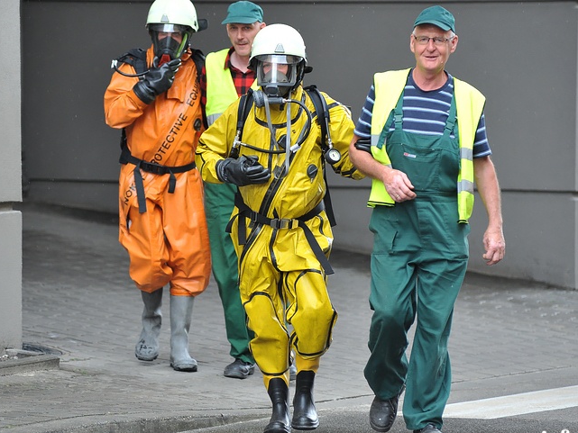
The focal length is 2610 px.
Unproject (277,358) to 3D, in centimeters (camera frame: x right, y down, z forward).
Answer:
(-6, 73, 1342)

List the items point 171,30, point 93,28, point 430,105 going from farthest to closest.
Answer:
point 93,28 > point 171,30 > point 430,105

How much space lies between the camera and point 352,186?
27.1 metres

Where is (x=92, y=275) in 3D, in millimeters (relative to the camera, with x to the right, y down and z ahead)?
(-1822, 543, 24181)

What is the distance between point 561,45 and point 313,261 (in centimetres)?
1111

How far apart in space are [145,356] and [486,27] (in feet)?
28.5

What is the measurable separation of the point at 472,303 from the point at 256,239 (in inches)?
381

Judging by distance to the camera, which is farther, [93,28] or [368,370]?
[93,28]

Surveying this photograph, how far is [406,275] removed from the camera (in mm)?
12948

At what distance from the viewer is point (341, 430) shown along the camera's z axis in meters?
13.8

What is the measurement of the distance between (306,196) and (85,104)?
53.1 feet

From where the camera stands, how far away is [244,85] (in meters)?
16.7

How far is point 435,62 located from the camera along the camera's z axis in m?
12.9

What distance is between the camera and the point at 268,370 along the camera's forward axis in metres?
13.4

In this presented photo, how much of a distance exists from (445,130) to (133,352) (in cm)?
575

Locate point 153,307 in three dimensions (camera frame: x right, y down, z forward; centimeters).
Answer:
(-90, 61, 1739)

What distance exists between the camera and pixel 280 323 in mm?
13454

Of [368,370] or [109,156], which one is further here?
[109,156]

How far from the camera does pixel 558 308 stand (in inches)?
897

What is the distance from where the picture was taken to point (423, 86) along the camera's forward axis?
513 inches

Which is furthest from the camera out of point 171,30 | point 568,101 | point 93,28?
point 93,28

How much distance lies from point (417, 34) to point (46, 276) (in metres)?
11.2

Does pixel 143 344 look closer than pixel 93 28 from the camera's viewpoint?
Yes
